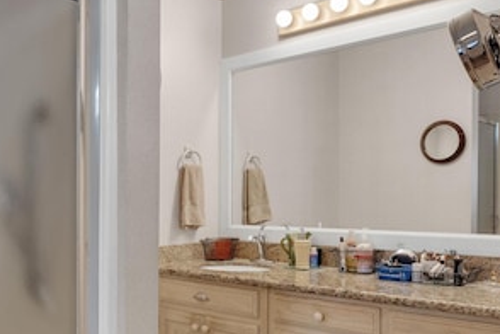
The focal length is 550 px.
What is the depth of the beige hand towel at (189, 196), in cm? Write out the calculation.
Edges: (191, 163), (191, 229)
True size ≈ 38.8 cm
Size in the image = 229 − 163 = 66 px
Depth = focal length × true size ÷ size in the image = 550 × 38.8 ÷ 66 = 323.3 cm
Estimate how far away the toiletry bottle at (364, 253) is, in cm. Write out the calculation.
Edges: (364, 228), (364, 273)
True size ≈ 21.8 cm
Size in the image = 273 − 228 = 45 px
Depth = focal length × true size ÷ size in the image = 550 × 21.8 ÷ 45 = 266.4 cm
